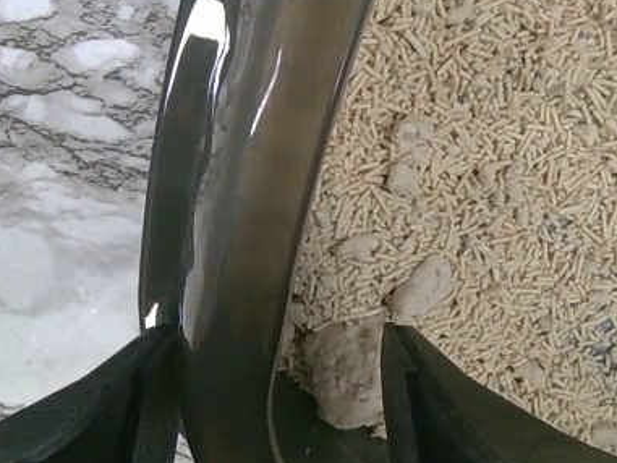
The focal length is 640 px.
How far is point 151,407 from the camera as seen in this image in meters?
0.109

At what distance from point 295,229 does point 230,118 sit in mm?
20

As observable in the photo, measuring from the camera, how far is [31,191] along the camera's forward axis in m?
0.216

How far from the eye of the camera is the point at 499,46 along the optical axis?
0.179 metres

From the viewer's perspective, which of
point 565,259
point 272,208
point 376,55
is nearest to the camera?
point 272,208

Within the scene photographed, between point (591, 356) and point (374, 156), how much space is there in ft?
0.333

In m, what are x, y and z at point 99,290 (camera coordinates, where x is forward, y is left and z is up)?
(0.223, 0.074, -0.021)

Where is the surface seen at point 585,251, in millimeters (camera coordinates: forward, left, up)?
(195, -86, -6)

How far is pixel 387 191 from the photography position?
176mm

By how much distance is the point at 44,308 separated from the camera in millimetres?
226

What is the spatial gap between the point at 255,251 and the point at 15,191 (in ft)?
0.483

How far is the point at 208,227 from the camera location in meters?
0.103

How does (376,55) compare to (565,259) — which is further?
(565,259)

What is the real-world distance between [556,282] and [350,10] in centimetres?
13.1

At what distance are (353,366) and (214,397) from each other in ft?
0.259

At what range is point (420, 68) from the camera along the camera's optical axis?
0.574 feet

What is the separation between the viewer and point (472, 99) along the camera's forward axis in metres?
0.180

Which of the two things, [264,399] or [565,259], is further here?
[565,259]

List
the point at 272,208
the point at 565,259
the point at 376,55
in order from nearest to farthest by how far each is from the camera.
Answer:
the point at 272,208
the point at 376,55
the point at 565,259

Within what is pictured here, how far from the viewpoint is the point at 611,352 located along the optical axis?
0.672 feet

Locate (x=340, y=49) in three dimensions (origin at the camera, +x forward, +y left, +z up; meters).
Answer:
(0.097, -0.005, 0.027)

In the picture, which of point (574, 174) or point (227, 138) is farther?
point (574, 174)

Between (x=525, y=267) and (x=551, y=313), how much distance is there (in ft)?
0.061
